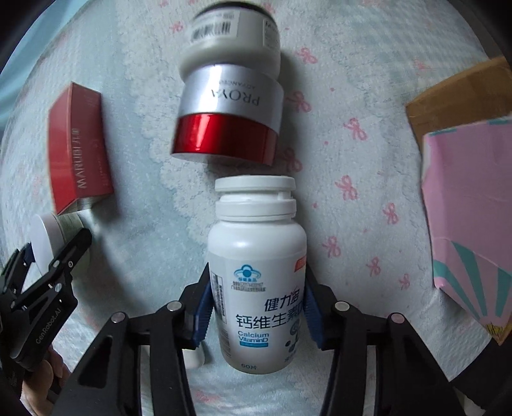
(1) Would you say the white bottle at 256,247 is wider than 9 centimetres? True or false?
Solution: False
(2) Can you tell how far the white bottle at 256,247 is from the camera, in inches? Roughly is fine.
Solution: Approx. 3 inches
